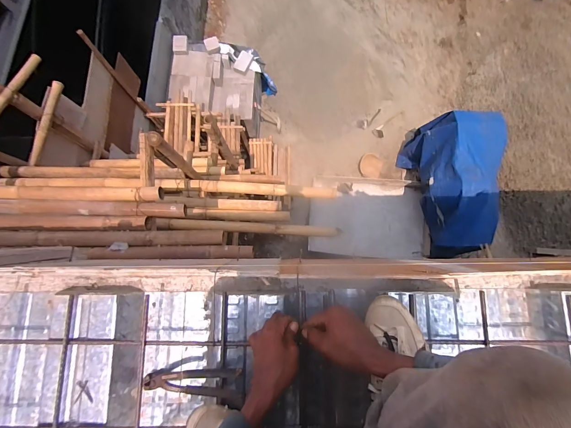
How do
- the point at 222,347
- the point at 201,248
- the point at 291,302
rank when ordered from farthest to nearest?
1. the point at 201,248
2. the point at 291,302
3. the point at 222,347

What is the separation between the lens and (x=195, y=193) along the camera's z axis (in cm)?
182.6

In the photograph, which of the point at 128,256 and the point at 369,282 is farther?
the point at 128,256

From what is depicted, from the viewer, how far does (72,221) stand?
4.117 ft

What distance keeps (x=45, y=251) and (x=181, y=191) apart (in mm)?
1126

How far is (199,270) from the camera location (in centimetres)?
50.4

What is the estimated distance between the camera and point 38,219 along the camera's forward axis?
1228 mm

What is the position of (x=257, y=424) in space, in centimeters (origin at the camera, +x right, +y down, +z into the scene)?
(-3.9, 29.3, 40.3)

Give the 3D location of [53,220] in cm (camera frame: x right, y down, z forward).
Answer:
(-100.1, 3.0, 124.4)

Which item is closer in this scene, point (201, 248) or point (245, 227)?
point (201, 248)

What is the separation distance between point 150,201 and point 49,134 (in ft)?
5.488

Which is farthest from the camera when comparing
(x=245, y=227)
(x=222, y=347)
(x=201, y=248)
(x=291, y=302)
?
(x=245, y=227)

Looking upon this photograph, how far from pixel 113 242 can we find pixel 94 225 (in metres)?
0.131

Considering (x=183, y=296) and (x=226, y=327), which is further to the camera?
(x=183, y=296)

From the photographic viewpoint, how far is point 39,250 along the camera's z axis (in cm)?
73.8

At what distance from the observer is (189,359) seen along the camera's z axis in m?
0.604

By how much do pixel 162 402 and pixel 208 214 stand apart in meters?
1.316

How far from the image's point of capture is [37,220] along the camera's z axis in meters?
1.229

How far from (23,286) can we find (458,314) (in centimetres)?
94.3

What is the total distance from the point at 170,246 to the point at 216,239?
0.631ft

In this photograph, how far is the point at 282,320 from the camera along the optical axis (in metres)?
0.516

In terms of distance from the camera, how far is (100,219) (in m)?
1.239

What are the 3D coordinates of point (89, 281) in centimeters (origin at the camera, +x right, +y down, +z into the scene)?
(-43.1, 14.9, 63.4)
